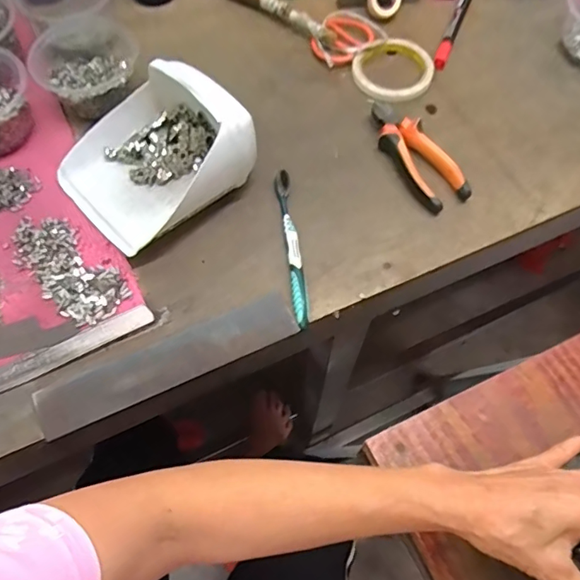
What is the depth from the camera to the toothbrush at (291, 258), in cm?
51.3
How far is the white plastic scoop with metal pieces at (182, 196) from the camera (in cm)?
50.6
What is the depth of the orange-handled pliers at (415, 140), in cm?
55.3
